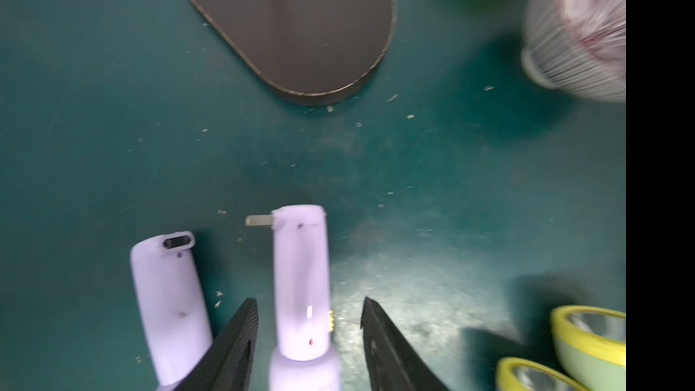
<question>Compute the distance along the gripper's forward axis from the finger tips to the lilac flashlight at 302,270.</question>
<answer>0.04 m</answer>
